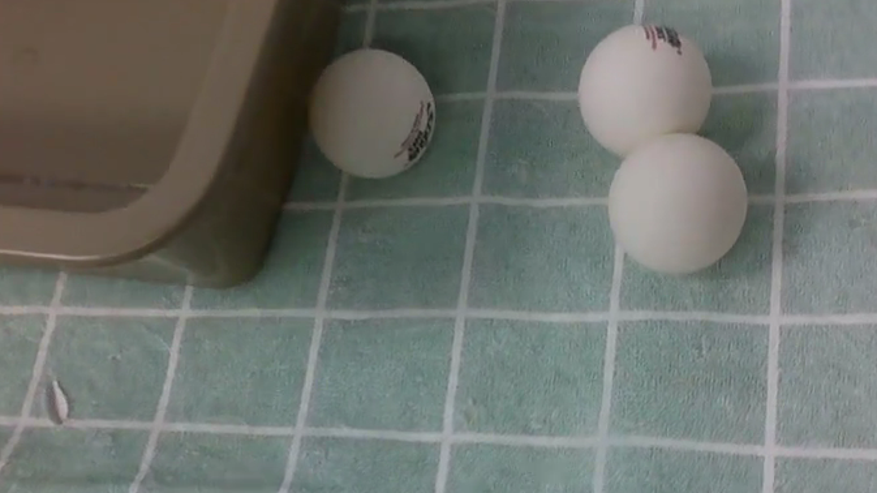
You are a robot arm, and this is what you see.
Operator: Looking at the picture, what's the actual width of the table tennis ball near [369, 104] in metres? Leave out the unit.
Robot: 0.040
